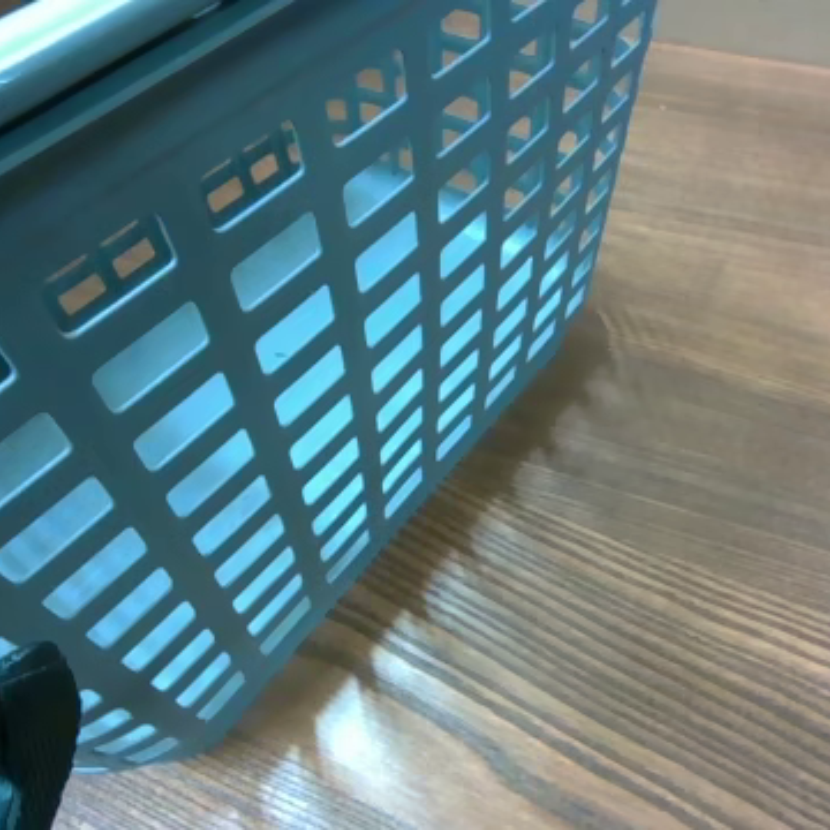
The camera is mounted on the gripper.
The approach depth from the fingertips to the grey moulded-plastic basket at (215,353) is about 9 cm.
Pointing the fingers straight at the grey moulded-plastic basket calls for a shift of 6 cm left and 1 cm up.
